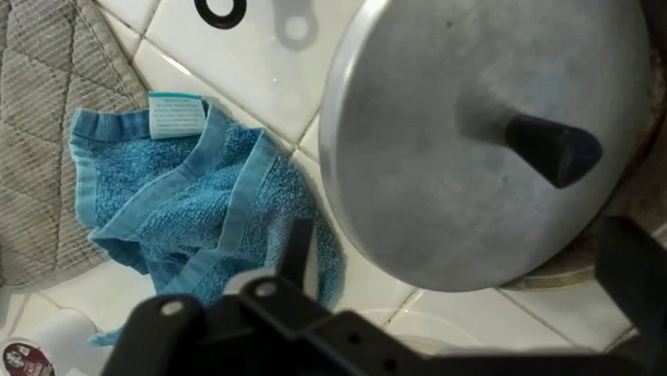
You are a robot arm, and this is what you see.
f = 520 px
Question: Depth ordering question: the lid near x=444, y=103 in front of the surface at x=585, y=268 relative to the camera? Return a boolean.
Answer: True

